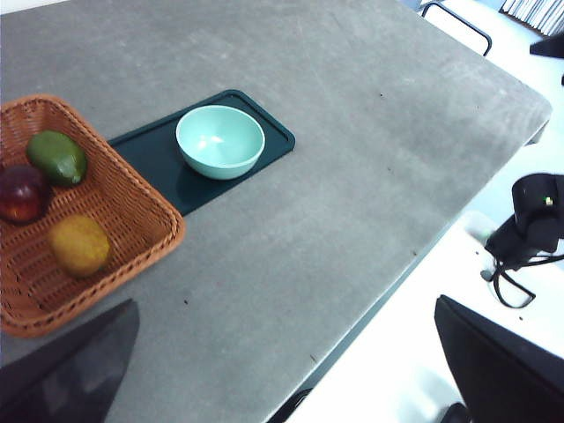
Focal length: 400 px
From the viewpoint of this photo, the yellow-brown fruit at 57,158 is 46.9 centimeters away.
From the lens, the point at 273,112 is about 68.9 centimeters away.
Measured from the camera, the mint-teal bowl at 221,141 is 60.5 centimeters away.
The depth of the point at 121,350 is 11.0 centimeters.
The camera is separated from the plate at 150,155 by 57.5 centimeters.
The range from the camera to the point at 113,27 is 73.2 centimeters.
The image puts the point at 166,110 at a depth of 63.8 centimeters.
In this photo, of the point at 363,210 and the point at 399,27, the one closer to the camera is the point at 363,210.
